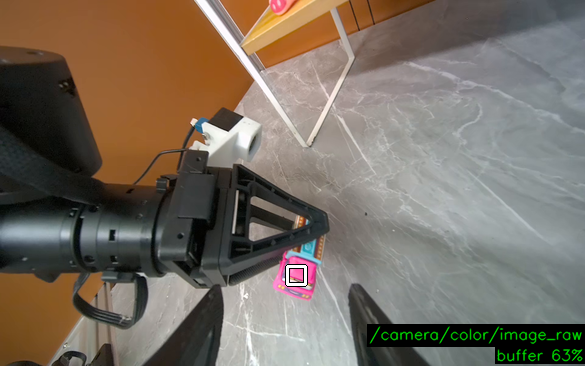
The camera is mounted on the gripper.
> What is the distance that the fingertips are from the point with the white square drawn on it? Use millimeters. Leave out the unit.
51
